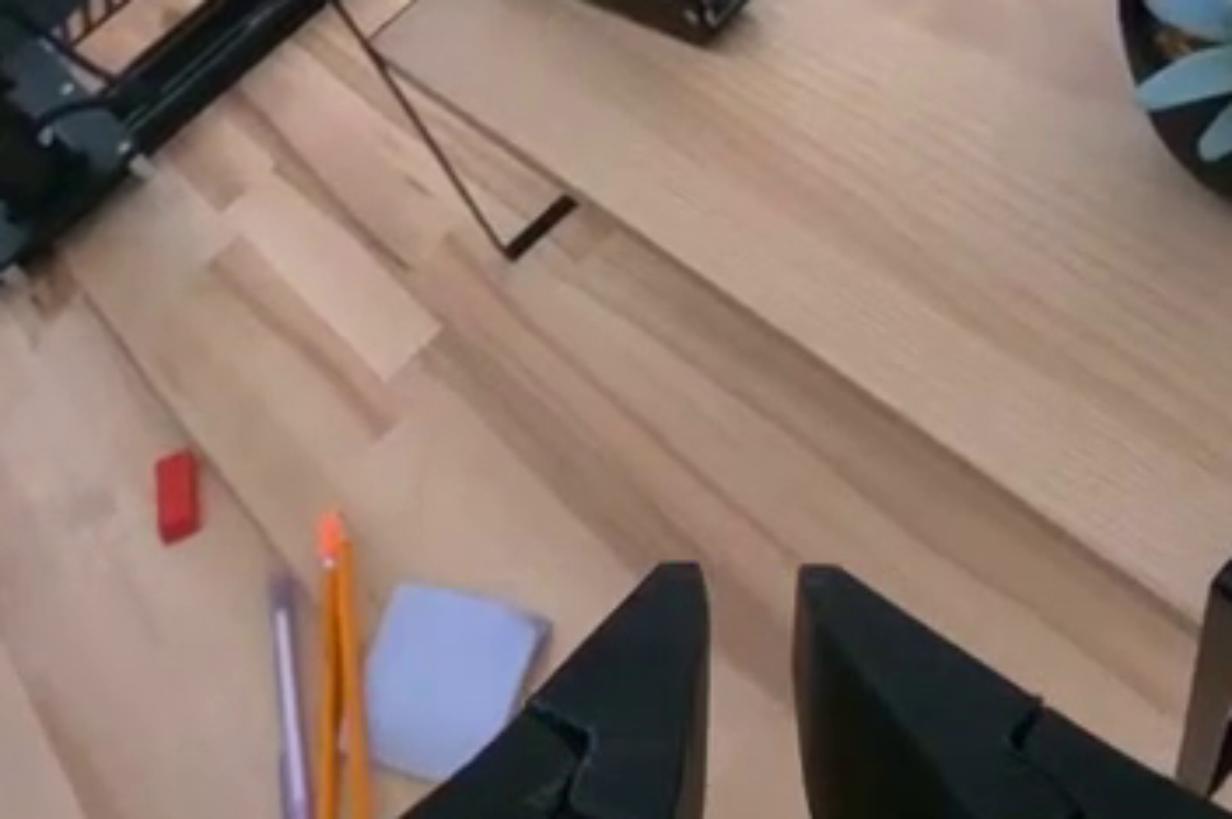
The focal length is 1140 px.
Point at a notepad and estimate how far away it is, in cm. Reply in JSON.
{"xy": [449, 666], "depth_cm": 47.7}
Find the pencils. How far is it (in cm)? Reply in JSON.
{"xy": [341, 715], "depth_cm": 48.9}
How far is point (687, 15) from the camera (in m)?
0.402
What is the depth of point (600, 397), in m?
0.536
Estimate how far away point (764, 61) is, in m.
0.399
